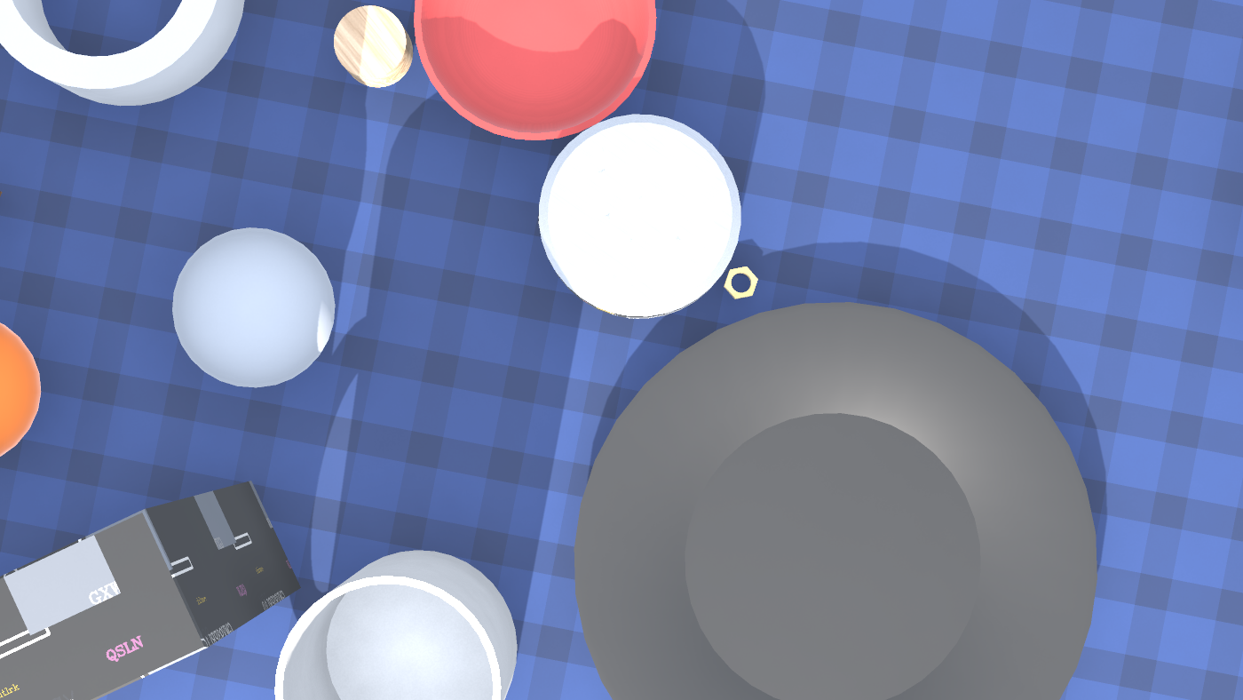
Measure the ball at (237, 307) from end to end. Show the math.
Real size ≈ 6.5 cm
Edges: (172, 307), (334, 307)
Apparent size = 334 - 172 = 162 px
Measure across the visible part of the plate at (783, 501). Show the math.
Real size ≈ 21.6 cm
Edges: (581, 501), (1088, 501)
Apparent size = 1088 - 581 = 507 px
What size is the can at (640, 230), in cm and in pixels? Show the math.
Real size ≈ 8.5 cm
Edges: (640, 115), (640, 318)
Apparent size = 318 - 115 = 203 px
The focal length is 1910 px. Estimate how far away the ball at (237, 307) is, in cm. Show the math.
Depth = focal length · real size / apparent size = 1910 · 6.5 / 162 = 76.6 cm
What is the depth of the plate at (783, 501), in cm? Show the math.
Depth = focal length · real size / apparent size = 1910 · 21.6 / 507 = 81.4 cm
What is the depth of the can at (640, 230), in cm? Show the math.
Depth = focal length · real size / apparent size = 1910 · 8.5 / 203 = 80.0 cm
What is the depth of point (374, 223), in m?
0.831
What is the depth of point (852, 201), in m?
0.831
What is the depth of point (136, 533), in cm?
64.2
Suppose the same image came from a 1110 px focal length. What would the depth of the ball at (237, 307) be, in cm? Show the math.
Depth = focal length · real size / apparent size = 1110 · 6.5 / 162 = 44.5 cm
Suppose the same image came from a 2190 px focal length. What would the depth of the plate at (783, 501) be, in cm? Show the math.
Depth = focal length · real size / apparent size = 2190 · 21.6 / 507 = 93.3 cm
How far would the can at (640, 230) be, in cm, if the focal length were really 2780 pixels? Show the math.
Depth = focal length · real size / apparent size = 2780 · 8.5 / 203 = 116.4 cm
